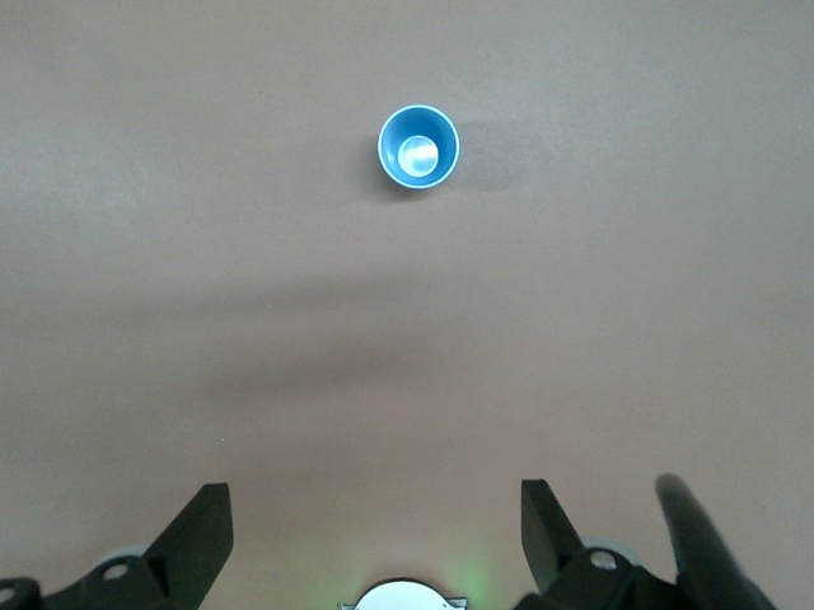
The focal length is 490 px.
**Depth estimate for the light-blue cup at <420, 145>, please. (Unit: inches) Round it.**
The depth is 23 inches.

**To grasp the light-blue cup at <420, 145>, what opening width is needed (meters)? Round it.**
That'd be about 0.09 meters.

